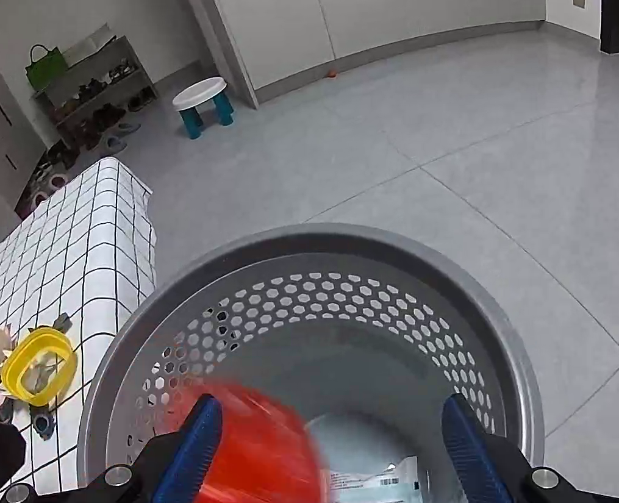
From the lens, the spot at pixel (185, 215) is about 47.5 in away.
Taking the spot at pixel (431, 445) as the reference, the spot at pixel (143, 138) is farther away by 64.5 in.
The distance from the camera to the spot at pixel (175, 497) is 2.7 in.
